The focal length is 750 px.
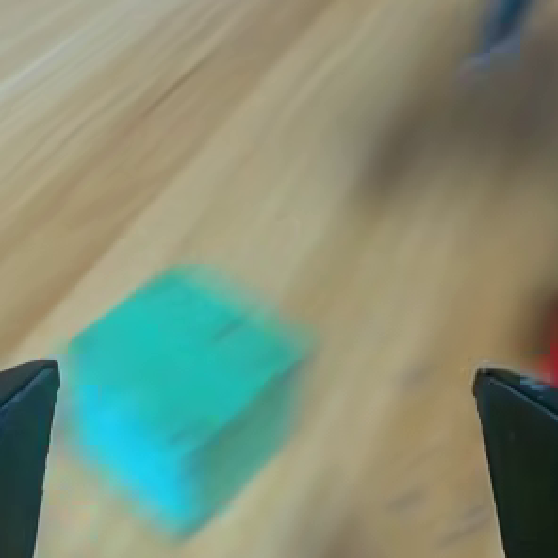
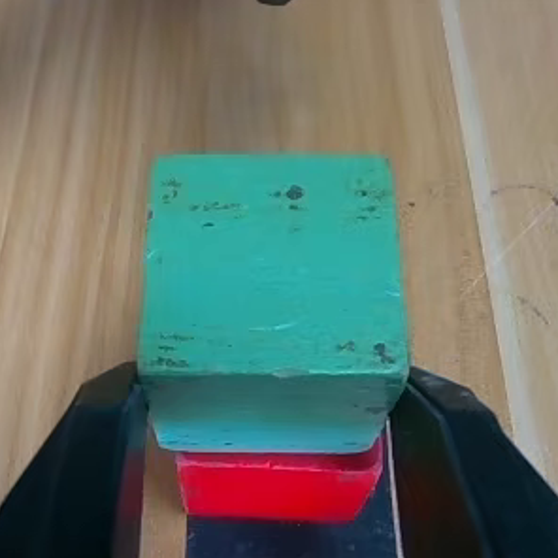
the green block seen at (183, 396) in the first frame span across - 0.055 meters
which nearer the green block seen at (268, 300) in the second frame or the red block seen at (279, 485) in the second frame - the green block
